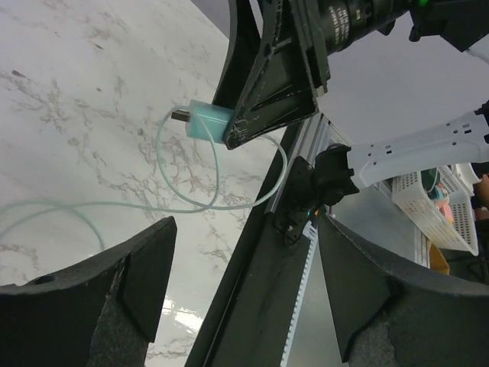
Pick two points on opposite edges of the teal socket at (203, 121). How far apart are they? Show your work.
Physical span ~ 3.0 cm
Endpoints: (189, 118), (225, 127)
Span in pixels = sqrt((225 - 189)**2 + (127 - 118)**2) = 37 px
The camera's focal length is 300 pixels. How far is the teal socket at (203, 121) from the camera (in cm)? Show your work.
Depth = focal length * physical span / span in pixels = 300 * 3.0 / 37 = 24.3 cm
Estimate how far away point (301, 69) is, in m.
0.23
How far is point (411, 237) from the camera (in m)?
0.89
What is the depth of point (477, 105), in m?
0.68
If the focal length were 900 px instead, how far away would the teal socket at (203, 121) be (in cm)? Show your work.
Depth = focal length * physical span / span in pixels = 900 * 3.0 / 37 = 73.0 cm
